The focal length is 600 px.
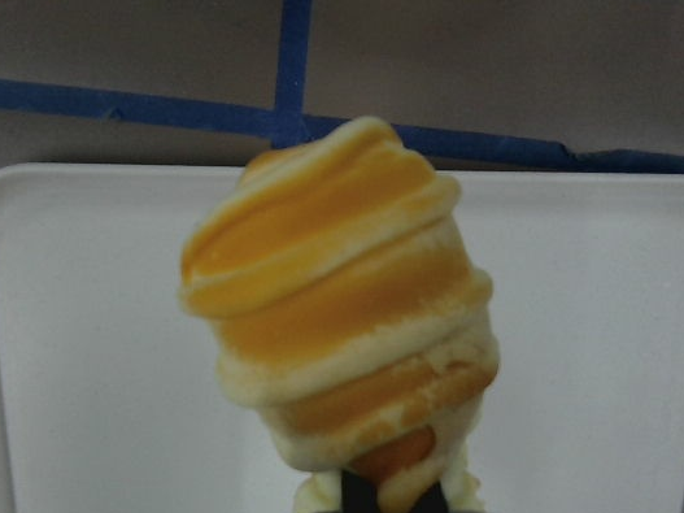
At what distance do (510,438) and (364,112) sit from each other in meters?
0.15

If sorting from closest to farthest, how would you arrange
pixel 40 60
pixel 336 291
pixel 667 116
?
pixel 336 291 < pixel 40 60 < pixel 667 116

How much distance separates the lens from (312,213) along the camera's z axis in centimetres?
12.0

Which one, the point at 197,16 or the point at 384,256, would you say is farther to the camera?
the point at 197,16

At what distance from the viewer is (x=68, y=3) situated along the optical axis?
0.670 feet

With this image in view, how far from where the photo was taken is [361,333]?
11.9 centimetres

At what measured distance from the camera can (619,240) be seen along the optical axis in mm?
236

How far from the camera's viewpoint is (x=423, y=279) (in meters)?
0.12

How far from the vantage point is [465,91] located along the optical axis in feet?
0.72

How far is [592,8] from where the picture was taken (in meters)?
0.22

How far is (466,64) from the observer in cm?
21.9

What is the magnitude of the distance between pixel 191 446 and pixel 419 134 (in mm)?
151

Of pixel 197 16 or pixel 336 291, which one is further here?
pixel 197 16

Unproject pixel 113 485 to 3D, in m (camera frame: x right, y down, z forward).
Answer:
(-0.092, 0.092, 0.240)

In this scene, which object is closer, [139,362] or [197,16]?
[197,16]

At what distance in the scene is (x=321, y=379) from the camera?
0.394 ft

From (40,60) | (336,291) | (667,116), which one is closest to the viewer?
(336,291)

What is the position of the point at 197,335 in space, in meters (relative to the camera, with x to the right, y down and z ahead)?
(-0.055, 0.030, 0.231)

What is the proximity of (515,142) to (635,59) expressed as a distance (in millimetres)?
53

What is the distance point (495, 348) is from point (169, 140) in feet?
0.47

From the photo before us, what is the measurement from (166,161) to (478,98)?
11.6 centimetres

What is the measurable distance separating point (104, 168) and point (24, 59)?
4.6 centimetres

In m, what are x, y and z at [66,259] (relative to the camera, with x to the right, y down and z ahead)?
(-0.101, 0.001, 0.221)
